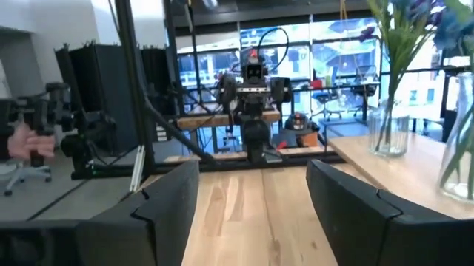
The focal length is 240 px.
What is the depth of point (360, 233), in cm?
6.9
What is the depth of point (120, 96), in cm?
345.8
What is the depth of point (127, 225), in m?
0.055
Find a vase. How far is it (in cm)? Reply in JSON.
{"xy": [389, 118], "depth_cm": 40.6}
